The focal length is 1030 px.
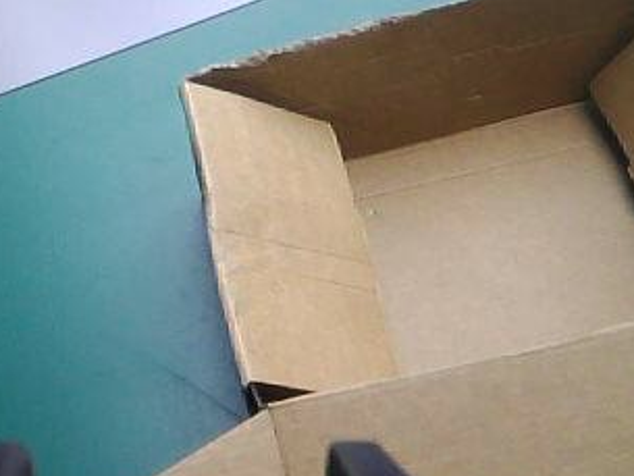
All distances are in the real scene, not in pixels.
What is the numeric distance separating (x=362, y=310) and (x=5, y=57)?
4.394 ft

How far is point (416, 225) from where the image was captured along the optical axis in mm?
608

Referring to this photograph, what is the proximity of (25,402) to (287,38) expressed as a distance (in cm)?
30.2

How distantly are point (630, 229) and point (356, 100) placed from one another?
0.167 m

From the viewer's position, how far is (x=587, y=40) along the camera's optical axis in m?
0.607

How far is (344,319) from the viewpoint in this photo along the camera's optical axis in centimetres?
52.4

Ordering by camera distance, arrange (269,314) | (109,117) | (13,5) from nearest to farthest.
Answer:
(269,314), (109,117), (13,5)

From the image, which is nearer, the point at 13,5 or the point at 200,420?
the point at 200,420

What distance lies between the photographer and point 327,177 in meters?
0.587

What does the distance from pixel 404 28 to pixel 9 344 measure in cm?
28.1

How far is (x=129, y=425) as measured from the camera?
54.3 centimetres

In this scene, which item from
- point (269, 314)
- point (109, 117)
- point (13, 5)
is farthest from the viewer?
point (13, 5)

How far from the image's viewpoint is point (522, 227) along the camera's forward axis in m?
0.605

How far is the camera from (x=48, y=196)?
0.630 meters

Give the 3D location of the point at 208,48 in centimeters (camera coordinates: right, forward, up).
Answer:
(-7.3, 69.3, 12.8)

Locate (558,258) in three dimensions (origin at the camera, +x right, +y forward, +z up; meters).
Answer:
(0.131, 0.593, -0.012)

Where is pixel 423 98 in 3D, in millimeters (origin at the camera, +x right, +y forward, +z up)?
(61, 616, 81)

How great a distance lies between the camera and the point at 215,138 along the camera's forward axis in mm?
529

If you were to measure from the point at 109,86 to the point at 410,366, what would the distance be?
281 mm

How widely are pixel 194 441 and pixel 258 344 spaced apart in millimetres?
106

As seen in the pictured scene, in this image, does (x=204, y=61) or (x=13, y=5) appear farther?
(x=13, y=5)

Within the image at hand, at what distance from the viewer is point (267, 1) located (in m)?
0.716

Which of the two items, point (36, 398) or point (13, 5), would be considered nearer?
point (36, 398)
